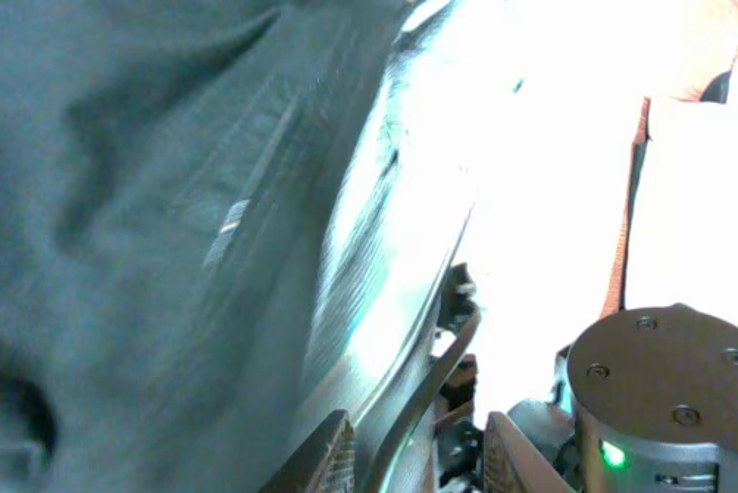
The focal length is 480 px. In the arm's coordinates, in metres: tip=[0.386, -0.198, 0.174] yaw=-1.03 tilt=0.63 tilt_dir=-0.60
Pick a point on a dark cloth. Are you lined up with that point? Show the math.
Dark cloth: at (159, 116)
Spot straight below the gripper: (223, 266)
Gap right in the picture ≈ -0.024 m
Gap up in the picture ≈ 0.073 m
Picture right, in the arm's axes = (cos(yaw), sin(yaw)) = (cos(-1.03), sin(-1.03)) = (0.515, -0.857)
Picture up, in the arm's axes = (-sin(yaw), cos(yaw)) = (0.857, 0.515)
Move = gap right · picture right + gap up · picture up = -0.024 · (0.515, -0.857) + 0.073 · (0.857, 0.515) = (0.050, 0.058) m
Goal = tip + move = (0.386, -0.198) + (0.050, 0.058) = (0.436, -0.140) m
Length of the move = √(0.050² + 0.058²) = 0.077 m
Lined up (within 0.02 m)? 0.077 ≥ 0.02, so no
